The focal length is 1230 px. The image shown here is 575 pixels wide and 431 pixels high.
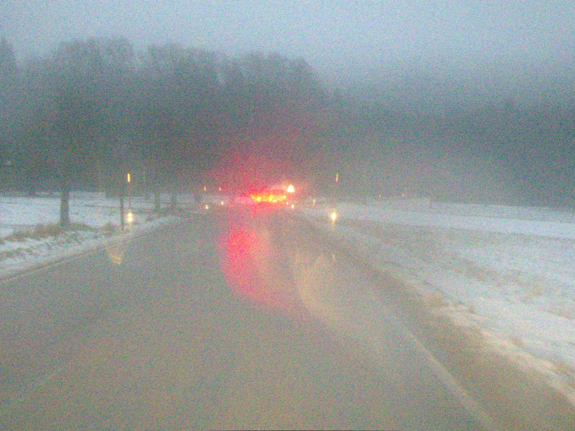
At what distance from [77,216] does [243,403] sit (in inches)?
1841

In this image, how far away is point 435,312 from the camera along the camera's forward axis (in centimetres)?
1588

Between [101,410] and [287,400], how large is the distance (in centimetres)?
142

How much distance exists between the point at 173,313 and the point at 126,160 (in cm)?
3897

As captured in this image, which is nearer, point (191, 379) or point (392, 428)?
point (392, 428)

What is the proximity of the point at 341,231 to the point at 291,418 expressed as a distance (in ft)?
131

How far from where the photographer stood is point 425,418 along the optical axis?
8.62 metres

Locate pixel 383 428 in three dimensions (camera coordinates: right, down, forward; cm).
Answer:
(64, 142, 825)

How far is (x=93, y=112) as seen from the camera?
2088 inches

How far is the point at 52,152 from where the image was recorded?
53179 millimetres

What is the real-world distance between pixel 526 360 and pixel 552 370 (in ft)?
2.38

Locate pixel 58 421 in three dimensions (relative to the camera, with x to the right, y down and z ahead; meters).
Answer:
(-1.54, 1.38, 8.27)

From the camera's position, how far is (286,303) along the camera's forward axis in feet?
55.2

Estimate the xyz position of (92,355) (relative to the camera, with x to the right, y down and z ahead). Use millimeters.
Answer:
(-1861, 1324, 11774)

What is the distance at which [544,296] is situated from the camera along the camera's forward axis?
71.7ft

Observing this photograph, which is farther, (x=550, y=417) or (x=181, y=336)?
(x=181, y=336)

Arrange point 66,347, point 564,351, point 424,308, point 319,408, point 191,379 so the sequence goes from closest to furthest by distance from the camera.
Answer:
1. point 319,408
2. point 191,379
3. point 66,347
4. point 564,351
5. point 424,308

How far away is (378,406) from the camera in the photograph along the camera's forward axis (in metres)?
9.03

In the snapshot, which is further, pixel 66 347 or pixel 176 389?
pixel 66 347

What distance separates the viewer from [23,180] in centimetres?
2829

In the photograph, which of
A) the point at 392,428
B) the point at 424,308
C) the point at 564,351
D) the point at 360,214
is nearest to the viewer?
the point at 392,428

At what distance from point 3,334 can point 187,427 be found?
6105 mm

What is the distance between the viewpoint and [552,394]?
9.34m
